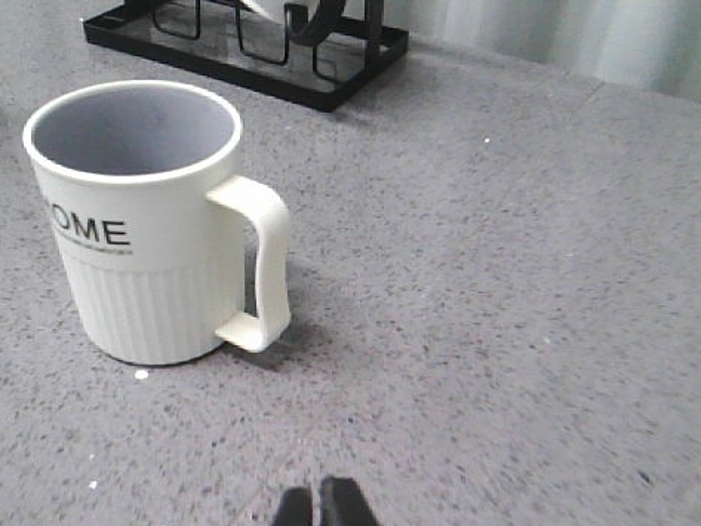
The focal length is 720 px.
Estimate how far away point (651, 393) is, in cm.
30.8
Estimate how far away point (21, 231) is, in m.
0.391
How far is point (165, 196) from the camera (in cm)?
24.7
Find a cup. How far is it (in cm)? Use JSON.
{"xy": [137, 159], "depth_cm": 31.1}
